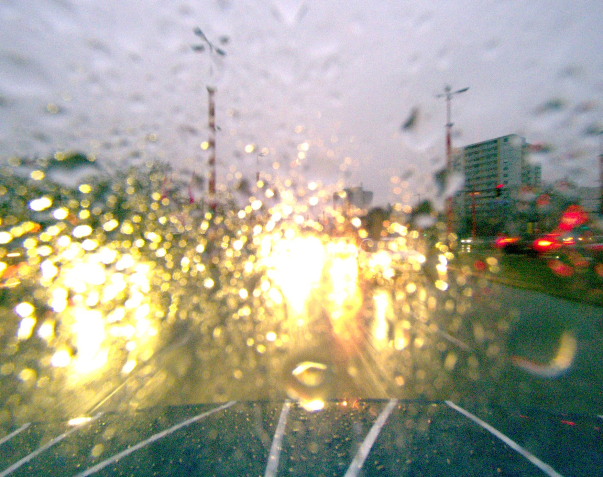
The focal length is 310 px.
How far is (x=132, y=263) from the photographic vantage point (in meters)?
10.4

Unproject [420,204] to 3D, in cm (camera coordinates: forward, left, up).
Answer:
(8014, -2980, 846)

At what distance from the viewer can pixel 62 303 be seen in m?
8.41

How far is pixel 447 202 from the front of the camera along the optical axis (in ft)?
85.9

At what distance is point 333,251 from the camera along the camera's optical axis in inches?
1072

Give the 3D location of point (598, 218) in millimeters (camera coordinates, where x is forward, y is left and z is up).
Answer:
(32075, -29129, 1992)

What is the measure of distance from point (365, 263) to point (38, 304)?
1044 cm

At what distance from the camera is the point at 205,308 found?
761 centimetres

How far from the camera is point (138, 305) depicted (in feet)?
31.0

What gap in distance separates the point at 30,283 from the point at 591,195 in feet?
146

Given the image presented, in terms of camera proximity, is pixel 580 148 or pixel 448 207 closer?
pixel 448 207

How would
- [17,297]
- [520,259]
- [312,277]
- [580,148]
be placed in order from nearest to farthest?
[17,297] < [312,277] < [520,259] < [580,148]

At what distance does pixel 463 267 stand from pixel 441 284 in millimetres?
4283

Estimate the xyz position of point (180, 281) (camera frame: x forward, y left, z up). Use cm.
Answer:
(1244, 493, -172)

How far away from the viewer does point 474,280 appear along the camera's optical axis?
11.0 meters

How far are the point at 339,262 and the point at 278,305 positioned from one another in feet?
63.5

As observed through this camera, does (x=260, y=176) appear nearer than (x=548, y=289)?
No

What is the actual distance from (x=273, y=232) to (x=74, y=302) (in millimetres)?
53900

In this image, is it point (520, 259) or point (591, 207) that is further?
point (591, 207)

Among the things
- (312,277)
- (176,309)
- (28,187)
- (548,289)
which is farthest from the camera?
(28,187)

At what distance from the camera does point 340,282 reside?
1169cm

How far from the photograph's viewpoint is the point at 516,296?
8.29 m

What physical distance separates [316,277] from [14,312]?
31.5ft
